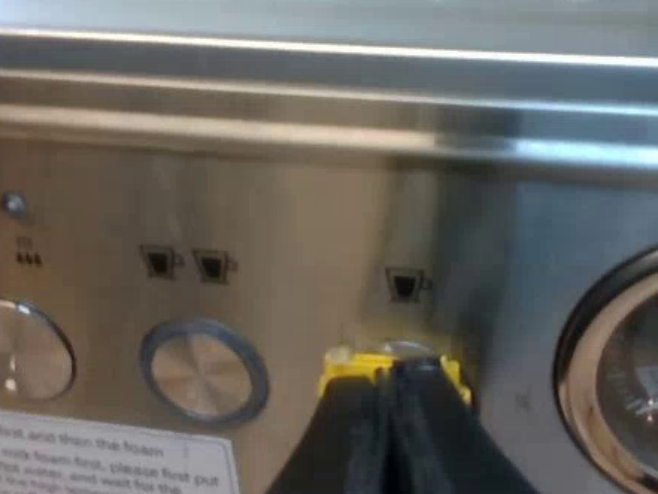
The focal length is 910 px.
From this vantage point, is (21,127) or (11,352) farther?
(11,352)

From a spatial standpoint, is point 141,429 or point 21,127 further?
point 141,429

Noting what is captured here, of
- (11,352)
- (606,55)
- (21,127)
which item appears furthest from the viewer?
(11,352)

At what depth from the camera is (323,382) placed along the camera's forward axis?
0.434ft

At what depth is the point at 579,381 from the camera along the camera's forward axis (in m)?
0.12

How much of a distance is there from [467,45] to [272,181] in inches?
1.21

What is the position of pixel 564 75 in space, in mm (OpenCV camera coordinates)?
(27, -20, 105)

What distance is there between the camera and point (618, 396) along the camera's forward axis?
12.6cm

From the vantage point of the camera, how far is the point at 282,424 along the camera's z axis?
0.462 feet

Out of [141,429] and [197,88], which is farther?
[141,429]

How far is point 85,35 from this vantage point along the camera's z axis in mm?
117

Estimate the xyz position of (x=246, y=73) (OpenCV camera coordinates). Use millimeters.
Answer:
(-10, -22, 114)

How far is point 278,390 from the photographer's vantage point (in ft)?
0.45

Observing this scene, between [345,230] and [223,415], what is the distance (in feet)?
0.13

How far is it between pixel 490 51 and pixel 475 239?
0.97 inches

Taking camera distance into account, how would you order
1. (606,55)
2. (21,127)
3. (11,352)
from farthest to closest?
(11,352)
(21,127)
(606,55)

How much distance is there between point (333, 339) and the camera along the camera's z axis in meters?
0.13

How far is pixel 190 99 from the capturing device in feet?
0.38

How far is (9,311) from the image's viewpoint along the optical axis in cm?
14.2

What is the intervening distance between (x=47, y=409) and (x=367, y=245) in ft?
0.21

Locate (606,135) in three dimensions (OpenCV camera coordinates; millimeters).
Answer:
(33, -13, 106)

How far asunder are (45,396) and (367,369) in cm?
5.6

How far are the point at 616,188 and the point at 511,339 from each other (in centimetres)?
2.7
